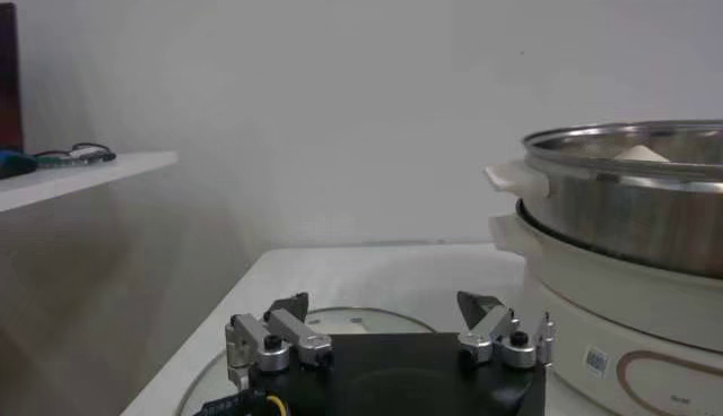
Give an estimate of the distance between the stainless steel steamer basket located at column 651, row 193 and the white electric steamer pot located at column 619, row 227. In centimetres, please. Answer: 3.2
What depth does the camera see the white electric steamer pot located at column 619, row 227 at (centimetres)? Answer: 26.5
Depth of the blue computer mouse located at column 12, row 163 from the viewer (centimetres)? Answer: 46.5
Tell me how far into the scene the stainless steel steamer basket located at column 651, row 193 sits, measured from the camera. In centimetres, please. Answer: 24.4
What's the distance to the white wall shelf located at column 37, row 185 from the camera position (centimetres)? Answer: 39.0
